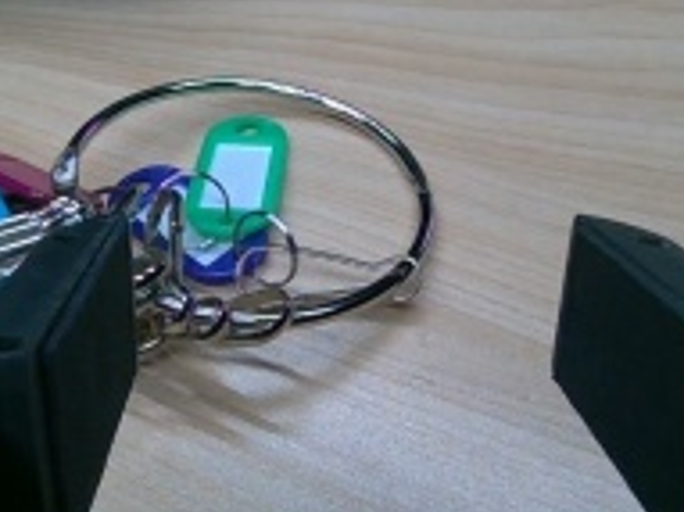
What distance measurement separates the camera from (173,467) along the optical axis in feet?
0.463

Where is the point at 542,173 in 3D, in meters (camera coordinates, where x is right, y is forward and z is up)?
(0.048, 0.190, 0.020)

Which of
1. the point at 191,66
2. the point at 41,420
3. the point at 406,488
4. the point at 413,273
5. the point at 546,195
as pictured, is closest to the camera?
the point at 41,420

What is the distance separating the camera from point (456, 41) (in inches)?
9.07

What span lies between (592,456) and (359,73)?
12.6 cm

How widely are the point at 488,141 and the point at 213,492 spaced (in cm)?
11.1

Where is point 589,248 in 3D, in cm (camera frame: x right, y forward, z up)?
(3.0, 9.6, 0.1)

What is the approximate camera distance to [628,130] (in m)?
0.199

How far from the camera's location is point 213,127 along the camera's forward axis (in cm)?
20.1

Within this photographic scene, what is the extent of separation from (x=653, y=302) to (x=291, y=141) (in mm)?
132

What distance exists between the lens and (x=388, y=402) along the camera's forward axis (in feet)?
0.489

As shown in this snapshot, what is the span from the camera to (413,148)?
0.198m

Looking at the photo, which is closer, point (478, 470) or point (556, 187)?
point (478, 470)

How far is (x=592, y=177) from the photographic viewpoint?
0.619 feet

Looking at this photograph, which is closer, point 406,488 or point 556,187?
point 406,488

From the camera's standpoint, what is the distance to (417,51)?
0.228 metres

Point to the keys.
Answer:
(191, 220)
